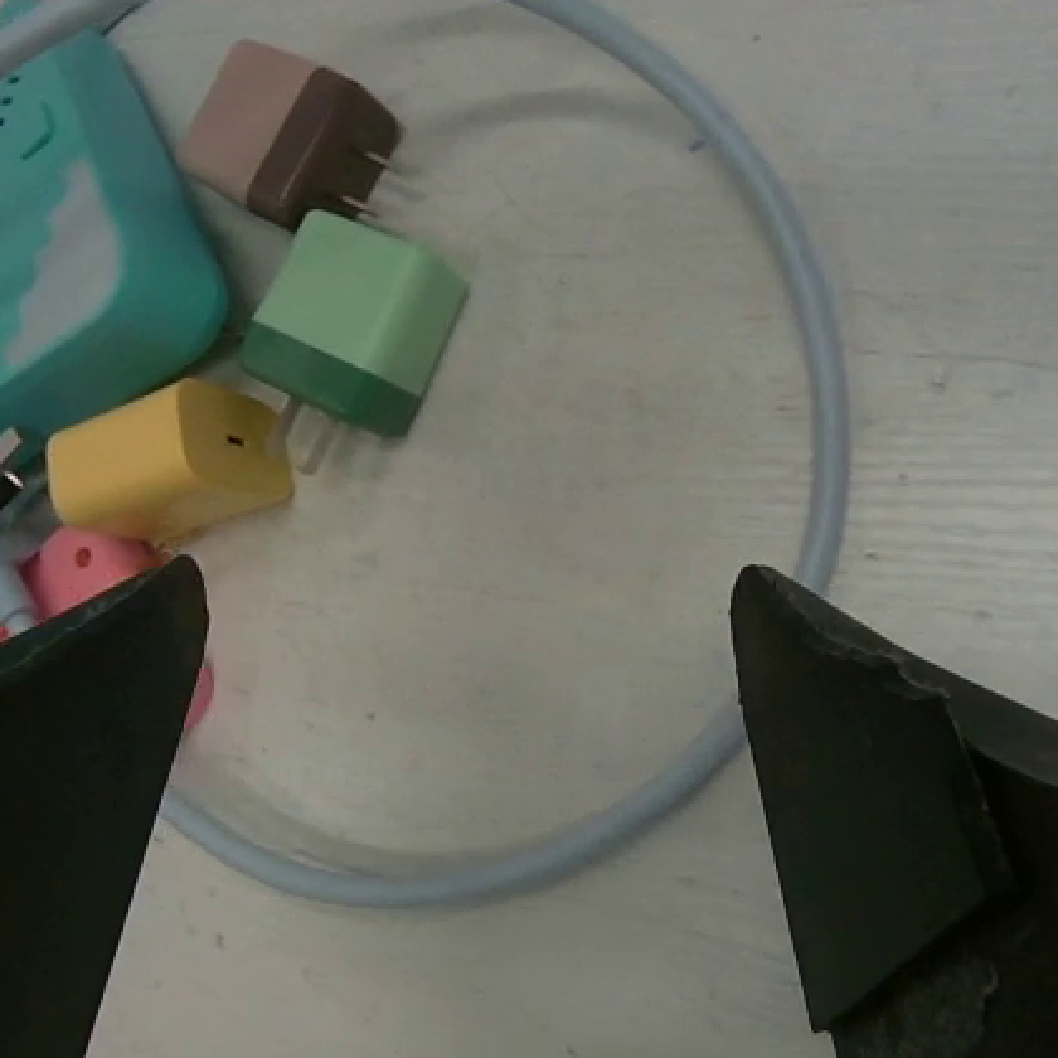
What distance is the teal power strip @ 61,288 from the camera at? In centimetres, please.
roughly 23.8 cm
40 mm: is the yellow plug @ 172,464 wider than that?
yes
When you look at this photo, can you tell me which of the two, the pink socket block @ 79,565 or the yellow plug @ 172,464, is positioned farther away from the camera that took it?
the pink socket block
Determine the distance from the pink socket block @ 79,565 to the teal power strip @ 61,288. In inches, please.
roughly 3.0 in
